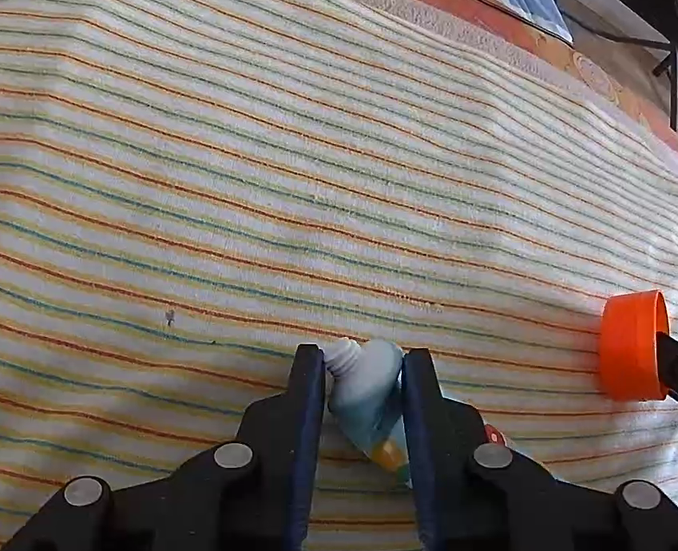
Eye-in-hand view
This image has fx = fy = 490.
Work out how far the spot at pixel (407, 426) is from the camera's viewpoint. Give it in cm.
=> about 9.8 cm
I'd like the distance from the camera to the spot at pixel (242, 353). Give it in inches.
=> about 5.1 in
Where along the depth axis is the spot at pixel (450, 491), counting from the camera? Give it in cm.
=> about 7.5 cm
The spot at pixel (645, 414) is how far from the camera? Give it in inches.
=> about 7.3 in
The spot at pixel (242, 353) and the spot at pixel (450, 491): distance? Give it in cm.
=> about 7.1 cm
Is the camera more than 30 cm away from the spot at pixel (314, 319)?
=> no
